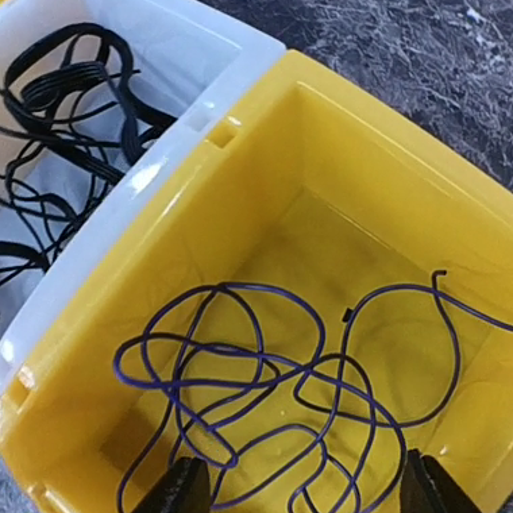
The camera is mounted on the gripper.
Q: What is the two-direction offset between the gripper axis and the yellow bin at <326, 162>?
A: right: 0.7 centimeters and up: 4.5 centimeters
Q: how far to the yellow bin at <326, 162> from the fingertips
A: 10.2 centimeters
